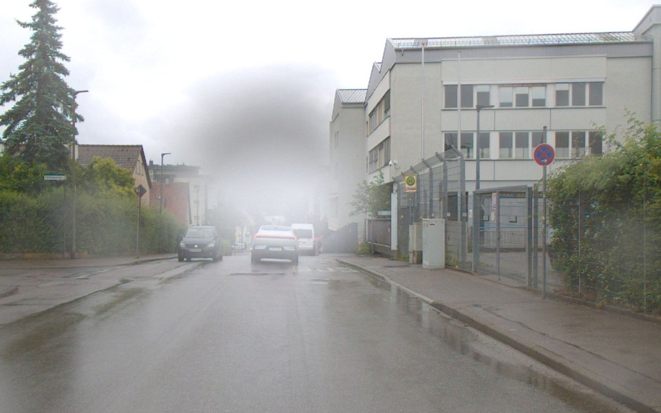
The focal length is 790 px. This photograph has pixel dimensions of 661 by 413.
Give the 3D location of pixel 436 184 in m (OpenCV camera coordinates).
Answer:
(3.62, -0.74, 26.91)

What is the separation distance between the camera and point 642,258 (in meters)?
11.8

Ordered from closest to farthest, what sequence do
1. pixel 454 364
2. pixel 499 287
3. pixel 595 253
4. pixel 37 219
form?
pixel 454 364, pixel 595 253, pixel 499 287, pixel 37 219

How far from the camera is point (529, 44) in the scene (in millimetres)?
54554

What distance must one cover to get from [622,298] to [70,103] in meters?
26.7

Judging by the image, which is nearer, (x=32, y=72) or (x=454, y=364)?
(x=454, y=364)

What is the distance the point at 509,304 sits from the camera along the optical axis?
14.2m

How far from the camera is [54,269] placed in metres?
26.2

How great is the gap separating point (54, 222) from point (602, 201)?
72.3 ft

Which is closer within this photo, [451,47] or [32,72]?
[32,72]

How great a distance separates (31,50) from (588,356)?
29.2m

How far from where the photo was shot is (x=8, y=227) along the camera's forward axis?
28188mm

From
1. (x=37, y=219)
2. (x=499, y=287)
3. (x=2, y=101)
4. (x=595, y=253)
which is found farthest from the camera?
(x=2, y=101)

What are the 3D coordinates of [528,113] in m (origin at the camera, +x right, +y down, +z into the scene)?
(13.70, -6.11, 54.68)

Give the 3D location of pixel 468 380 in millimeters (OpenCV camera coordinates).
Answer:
(1363, 1637, 7794)

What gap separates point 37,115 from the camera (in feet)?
107

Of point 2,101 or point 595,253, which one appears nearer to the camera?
point 595,253

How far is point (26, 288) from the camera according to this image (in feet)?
59.0

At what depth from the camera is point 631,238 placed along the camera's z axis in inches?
475

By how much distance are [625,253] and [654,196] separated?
1226mm

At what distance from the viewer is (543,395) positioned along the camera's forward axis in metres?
7.21

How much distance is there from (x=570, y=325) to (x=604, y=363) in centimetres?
275

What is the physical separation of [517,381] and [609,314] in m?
4.99
